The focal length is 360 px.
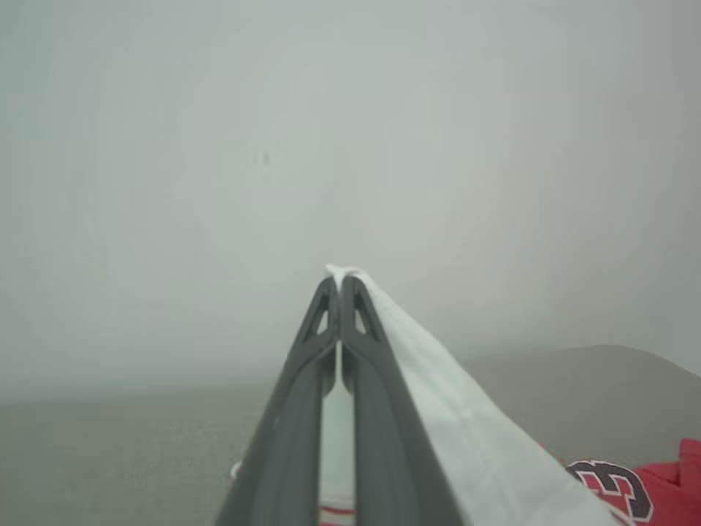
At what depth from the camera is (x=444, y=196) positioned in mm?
585

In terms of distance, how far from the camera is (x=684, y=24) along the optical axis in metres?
0.665

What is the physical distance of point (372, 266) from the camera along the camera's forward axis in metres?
0.570

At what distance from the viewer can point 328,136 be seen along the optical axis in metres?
0.502

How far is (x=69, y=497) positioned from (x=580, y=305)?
873mm

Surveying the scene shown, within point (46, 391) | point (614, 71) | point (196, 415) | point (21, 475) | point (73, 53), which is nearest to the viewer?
point (21, 475)

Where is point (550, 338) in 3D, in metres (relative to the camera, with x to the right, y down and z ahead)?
(0.423, 0.161, 0.751)

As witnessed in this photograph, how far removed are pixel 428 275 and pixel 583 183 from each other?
1.162 feet

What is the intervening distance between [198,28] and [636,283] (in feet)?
3.175

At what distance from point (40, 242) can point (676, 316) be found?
1310 mm

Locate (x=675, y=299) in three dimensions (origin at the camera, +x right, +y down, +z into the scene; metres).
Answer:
(0.799, 0.089, 0.869)

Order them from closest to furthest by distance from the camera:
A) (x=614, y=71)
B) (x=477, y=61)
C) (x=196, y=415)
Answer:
(x=196, y=415) → (x=477, y=61) → (x=614, y=71)

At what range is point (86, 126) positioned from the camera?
405 millimetres

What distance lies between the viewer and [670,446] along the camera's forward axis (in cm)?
36.9

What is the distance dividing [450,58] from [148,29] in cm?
40.4

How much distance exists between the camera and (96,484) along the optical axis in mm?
245

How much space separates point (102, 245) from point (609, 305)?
967 mm

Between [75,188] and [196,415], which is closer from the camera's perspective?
[196,415]

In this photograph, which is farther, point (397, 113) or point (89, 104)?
point (397, 113)

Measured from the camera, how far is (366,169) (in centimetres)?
53.1

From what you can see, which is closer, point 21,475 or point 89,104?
point 21,475

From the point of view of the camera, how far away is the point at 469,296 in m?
0.652

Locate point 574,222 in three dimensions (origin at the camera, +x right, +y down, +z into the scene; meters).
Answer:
(0.429, -0.077, 0.693)
